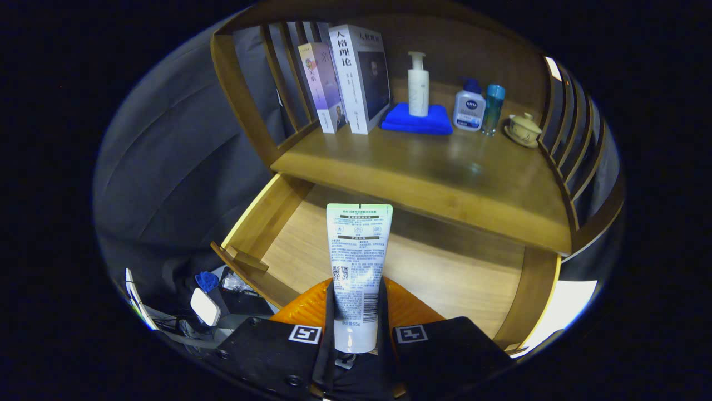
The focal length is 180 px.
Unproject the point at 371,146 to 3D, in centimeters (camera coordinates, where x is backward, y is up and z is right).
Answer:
(-30.1, 12.4, 2.1)

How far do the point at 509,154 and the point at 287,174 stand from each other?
1.378 feet

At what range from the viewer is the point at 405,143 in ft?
0.960

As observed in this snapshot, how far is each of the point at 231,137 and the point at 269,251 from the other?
2.237ft

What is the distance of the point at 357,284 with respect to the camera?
11.3cm

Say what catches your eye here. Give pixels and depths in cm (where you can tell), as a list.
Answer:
- blue cap (471, 86)
- folded blue cloth (416, 119): 30.6 cm
- white tube (357, 262): 11.4 cm
- teal bottle (494, 108): 22.6 cm
- open wooden drawer (444, 273): 26.3 cm
- white pump bottle (418, 83): 26.2 cm

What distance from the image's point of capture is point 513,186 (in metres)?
0.201

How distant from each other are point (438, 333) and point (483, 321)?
0.890 ft

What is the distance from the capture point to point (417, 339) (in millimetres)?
51

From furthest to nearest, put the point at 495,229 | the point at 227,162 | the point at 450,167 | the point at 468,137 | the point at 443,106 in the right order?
the point at 227,162 > the point at 443,106 > the point at 468,137 > the point at 450,167 > the point at 495,229

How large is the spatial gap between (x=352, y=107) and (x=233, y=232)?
0.325 meters

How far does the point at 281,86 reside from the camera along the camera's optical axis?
239 mm

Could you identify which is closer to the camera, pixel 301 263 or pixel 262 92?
pixel 301 263

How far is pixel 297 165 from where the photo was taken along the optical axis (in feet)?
0.983

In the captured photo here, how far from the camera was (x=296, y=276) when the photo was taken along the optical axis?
0.299 metres

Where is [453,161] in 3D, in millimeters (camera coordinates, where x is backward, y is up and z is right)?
(-249, 83, 146)

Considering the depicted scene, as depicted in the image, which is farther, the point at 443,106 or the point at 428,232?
the point at 443,106

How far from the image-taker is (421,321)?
0.069 metres
